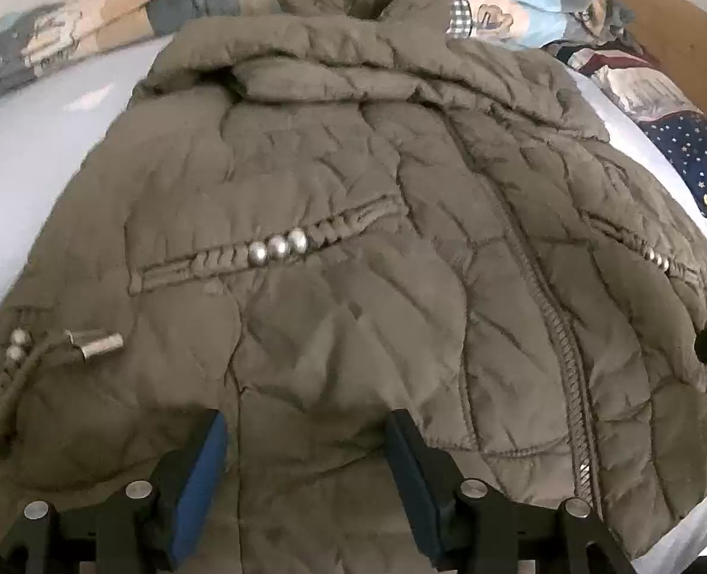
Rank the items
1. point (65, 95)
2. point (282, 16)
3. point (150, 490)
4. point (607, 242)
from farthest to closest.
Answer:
point (65, 95) > point (282, 16) > point (607, 242) > point (150, 490)

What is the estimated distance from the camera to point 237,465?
0.367 ft

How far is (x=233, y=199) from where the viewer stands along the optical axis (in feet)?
0.579

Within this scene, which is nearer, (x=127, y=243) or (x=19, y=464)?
(x=19, y=464)

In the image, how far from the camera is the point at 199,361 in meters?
0.132

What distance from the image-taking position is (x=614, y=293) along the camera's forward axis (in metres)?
0.163

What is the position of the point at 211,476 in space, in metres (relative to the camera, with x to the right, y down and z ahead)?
(-0.038, 0.052, 0.085)

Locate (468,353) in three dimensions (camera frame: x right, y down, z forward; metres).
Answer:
(0.046, 0.025, 0.138)

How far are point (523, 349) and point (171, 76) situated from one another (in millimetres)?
312

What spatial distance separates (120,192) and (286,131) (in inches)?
4.26

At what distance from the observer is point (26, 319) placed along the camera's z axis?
0.399ft

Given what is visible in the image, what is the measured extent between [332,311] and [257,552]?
0.307ft

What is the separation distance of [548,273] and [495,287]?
38mm

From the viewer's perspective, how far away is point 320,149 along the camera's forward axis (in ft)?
0.670

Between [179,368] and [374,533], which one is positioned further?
[179,368]

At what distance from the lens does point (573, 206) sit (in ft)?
0.677

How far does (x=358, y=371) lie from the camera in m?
0.129

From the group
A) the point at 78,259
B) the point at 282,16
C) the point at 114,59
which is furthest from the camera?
the point at 114,59

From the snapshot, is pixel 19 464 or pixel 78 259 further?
pixel 78 259

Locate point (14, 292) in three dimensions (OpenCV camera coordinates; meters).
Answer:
(-0.173, -0.003, 0.129)

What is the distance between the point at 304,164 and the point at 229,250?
0.069 metres

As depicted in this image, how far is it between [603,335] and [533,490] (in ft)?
0.275

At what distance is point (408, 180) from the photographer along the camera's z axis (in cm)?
19.5
